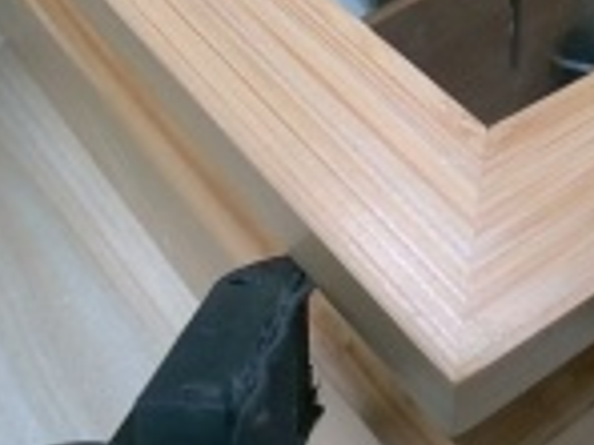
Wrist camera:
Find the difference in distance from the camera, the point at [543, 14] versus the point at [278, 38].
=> Around 7.6 centimeters.
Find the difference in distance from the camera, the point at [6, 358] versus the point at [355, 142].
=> Around 12.6 centimeters.
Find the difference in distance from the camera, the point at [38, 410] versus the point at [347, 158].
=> Around 11.7 centimeters.
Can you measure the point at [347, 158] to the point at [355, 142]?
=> Around 0.2 centimeters.
